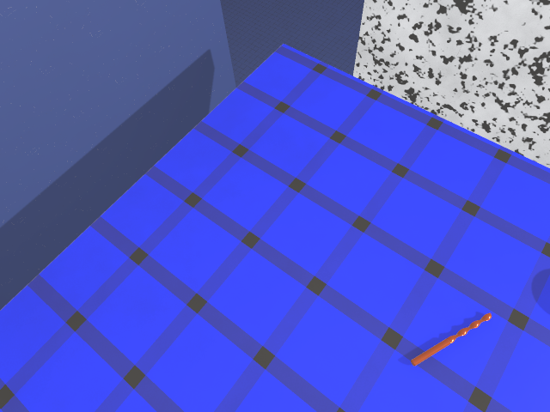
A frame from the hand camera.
Which has the larger depth value, the surface at (195, 93) or the surface at (482, 256)? the surface at (195, 93)
Say how far the surface at (20, 330) is from the surface at (113, 53). about 0.237 meters
farther from camera: the surface at (331, 226) than the surface at (132, 45)? no
What's the range from the camera to the surface at (55, 131)? about 0.351 meters
I'd like the distance from the camera to the surface at (113, 53). about 0.357 meters
